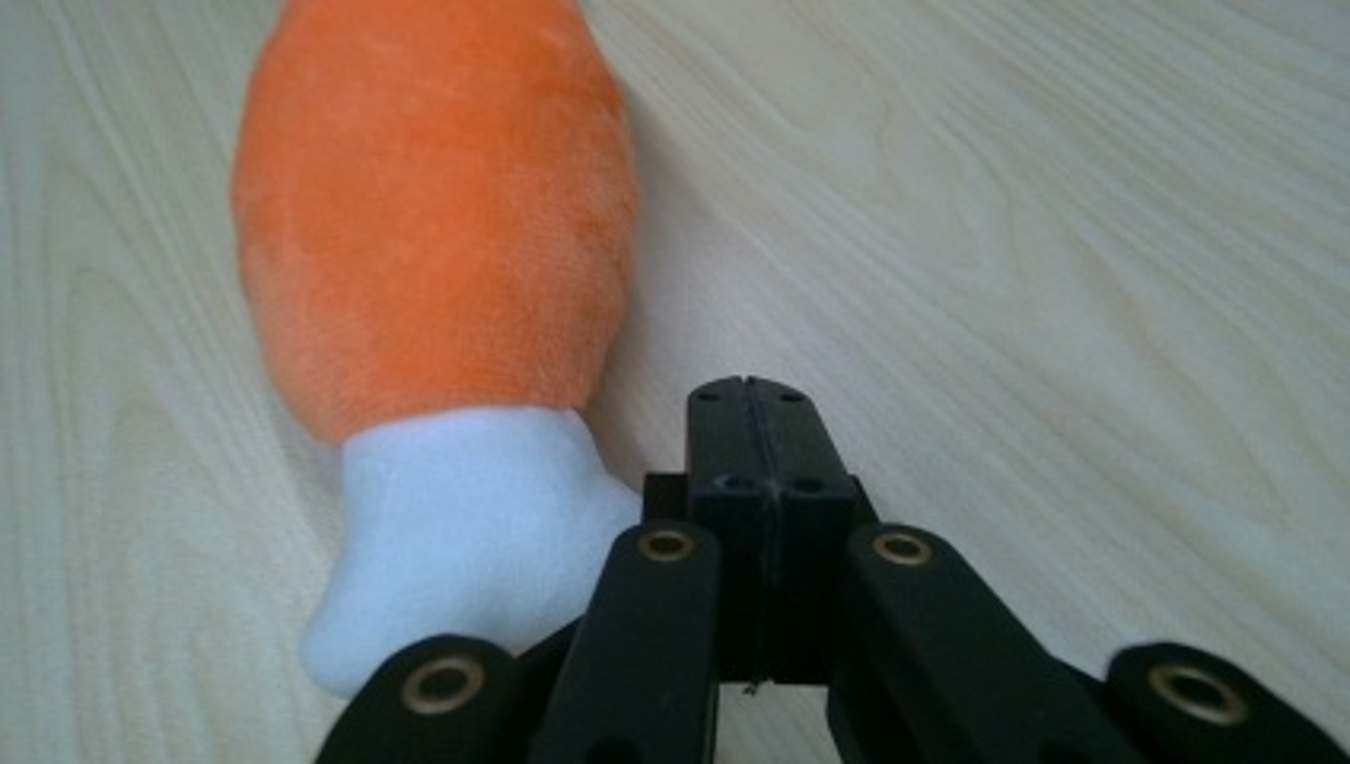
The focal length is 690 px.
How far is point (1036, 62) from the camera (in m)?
0.179
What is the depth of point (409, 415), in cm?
10.7
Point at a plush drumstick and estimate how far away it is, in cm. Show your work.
Pixel: (437, 186)
Endpoints: (262, 346), (606, 346)
Apparent size = 606 - 262 = 344 px
True size: about 5.7 cm
Depth = focal length * true size / apparent size = 690 * 5.7 / 344 = 11.4 cm
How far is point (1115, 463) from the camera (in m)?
0.128
